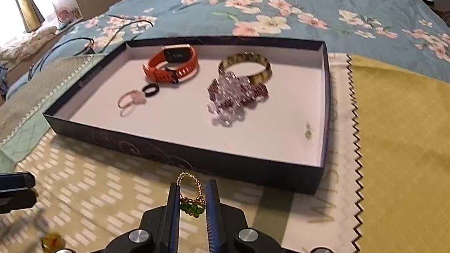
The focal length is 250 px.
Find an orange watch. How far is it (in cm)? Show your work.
Position in the image: (177, 54)
Endpoints: (149, 79), (194, 49)
Span in pixels = √((194 - 149)² + (79 - 49)²) = 54 px
Real span ≈ 7.1 cm
Distance from the camera = focal length × real span / span in pixels = 250 × 7.1 / 54 = 32.9 cm
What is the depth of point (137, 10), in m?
1.08
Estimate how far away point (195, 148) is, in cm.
17.1
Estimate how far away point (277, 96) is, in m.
0.24
